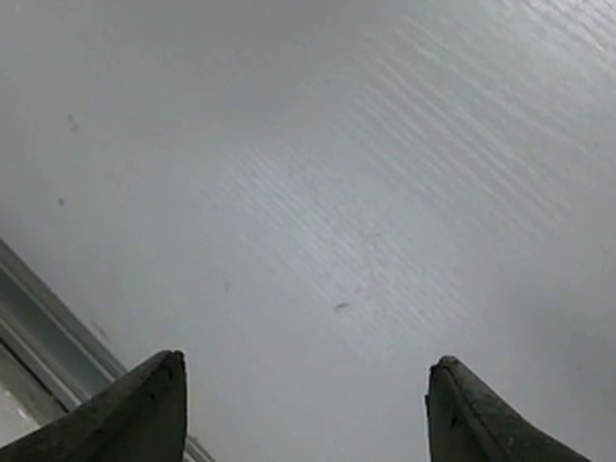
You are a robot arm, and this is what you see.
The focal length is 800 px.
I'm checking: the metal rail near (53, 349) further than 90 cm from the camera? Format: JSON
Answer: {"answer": false}
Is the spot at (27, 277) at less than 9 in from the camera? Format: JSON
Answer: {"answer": false}
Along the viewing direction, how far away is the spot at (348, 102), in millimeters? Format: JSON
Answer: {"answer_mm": 323}
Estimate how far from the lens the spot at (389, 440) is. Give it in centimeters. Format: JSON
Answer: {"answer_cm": 33.6}
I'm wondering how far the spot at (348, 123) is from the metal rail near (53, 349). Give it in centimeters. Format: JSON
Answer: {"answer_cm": 21.3}
